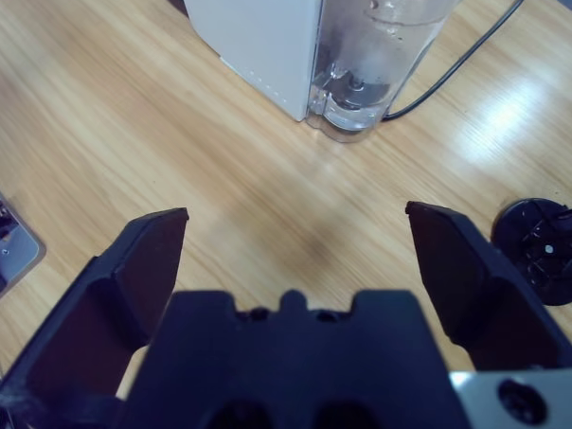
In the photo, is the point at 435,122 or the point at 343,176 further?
the point at 435,122

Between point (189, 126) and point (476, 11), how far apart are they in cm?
40.6

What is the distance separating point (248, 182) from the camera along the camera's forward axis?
29.5 cm

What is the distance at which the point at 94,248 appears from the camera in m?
0.27

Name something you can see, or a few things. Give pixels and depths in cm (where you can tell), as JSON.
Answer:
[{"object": "white coffee machine", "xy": [260, 32], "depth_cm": 24.8}, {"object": "black cable", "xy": [452, 70]}]

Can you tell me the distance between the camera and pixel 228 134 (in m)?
0.31

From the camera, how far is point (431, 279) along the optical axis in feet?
0.32

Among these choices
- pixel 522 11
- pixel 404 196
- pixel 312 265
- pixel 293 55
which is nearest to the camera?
pixel 293 55

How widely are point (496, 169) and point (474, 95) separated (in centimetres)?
9.6

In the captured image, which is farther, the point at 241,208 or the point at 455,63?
the point at 455,63

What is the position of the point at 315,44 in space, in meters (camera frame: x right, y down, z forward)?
(0.023, -0.132, 0.223)

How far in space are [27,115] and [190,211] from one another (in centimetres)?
21.7

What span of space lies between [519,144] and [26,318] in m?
0.54

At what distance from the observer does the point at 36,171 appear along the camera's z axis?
29.2 cm

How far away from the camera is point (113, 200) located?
0.29m

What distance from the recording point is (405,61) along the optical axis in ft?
0.68

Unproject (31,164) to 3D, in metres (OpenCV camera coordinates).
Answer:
(-0.264, -0.052, 0.294)

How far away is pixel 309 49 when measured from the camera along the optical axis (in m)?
0.22
